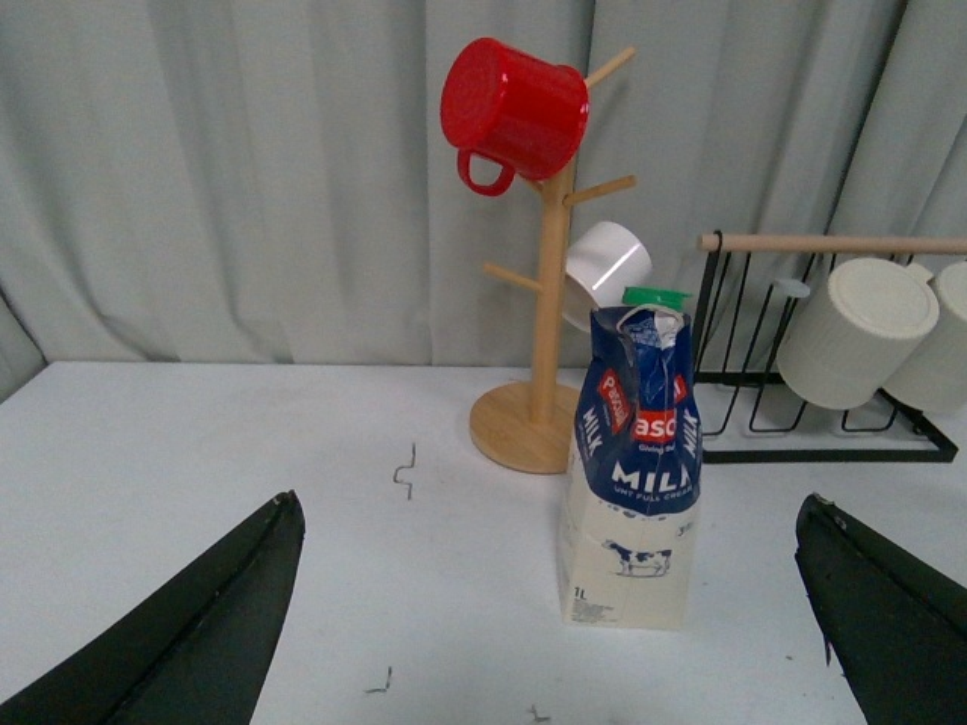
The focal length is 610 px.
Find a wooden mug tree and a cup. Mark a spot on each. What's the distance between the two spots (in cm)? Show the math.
Wooden mug tree: pixel (522, 422), depth ≈ 53.0 cm
Cup: pixel (511, 106), depth ≈ 35.0 cm
Gap in the image plane ≈ 20.0 cm
Depth gap = 53.0 - 35.0 = 18.0 cm
Straight-line distance = √(gap in the image plane² + depth gap²) = √(20.0² + 18.0²) = 26.9 cm
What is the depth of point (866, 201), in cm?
52.5
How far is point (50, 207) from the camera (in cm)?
51.9
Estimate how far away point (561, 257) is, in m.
0.449
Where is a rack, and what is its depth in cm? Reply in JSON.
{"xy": [757, 411], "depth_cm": 56.6}
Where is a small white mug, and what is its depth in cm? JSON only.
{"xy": [609, 260], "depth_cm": 47.6}
